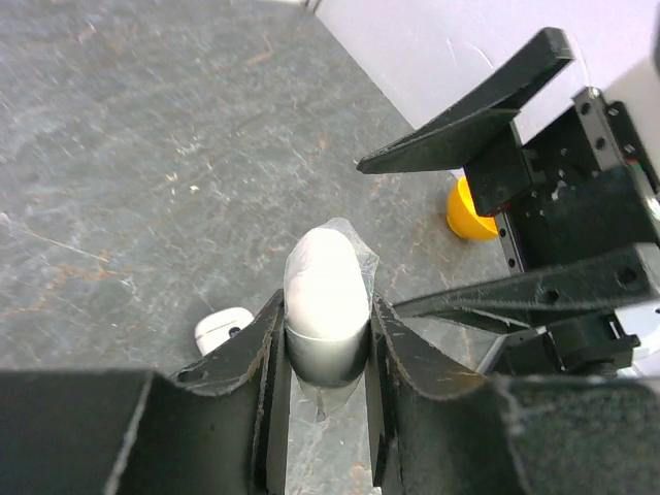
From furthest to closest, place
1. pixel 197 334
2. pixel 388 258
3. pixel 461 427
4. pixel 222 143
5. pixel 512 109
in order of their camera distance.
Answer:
1. pixel 388 258
2. pixel 222 143
3. pixel 197 334
4. pixel 512 109
5. pixel 461 427

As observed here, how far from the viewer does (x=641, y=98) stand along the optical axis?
17.9 centimetres

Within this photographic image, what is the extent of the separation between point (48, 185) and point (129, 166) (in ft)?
0.238

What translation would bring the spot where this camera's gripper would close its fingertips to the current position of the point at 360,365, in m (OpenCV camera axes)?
(0.009, 0.016, -0.030)

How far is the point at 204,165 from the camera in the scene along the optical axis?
44.6 centimetres

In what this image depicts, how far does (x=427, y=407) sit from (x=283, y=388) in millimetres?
63

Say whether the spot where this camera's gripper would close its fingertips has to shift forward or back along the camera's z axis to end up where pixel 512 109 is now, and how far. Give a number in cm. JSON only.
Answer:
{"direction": "forward", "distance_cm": 6.9}

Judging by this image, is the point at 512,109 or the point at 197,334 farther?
the point at 197,334

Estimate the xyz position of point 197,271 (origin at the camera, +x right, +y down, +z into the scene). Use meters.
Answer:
(-0.128, 0.021, 0.372)

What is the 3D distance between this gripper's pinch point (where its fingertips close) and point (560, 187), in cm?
15.2

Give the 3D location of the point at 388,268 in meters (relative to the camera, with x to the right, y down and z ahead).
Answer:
(0.067, 0.025, 0.518)

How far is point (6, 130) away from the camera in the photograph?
346 mm

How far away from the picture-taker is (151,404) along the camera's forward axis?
0.118ft

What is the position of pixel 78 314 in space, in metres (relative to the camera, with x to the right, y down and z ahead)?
(-0.193, 0.049, 0.300)

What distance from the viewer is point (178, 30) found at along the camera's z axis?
0.554 metres

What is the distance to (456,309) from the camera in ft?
0.728

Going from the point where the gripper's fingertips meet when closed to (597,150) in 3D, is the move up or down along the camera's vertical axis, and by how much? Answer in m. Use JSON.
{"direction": "up", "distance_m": 0.066}

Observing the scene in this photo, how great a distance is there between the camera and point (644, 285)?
0.158 m

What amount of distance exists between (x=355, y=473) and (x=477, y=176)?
10.55 inches

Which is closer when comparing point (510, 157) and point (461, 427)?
point (461, 427)

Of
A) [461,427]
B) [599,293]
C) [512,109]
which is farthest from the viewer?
[512,109]

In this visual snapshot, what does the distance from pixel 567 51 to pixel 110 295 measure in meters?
0.343

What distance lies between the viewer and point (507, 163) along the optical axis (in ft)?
0.779

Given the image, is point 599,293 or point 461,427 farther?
point 599,293

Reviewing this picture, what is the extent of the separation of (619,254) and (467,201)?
1.698 feet

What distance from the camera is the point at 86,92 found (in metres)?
0.413

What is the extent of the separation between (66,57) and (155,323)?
31.4 centimetres
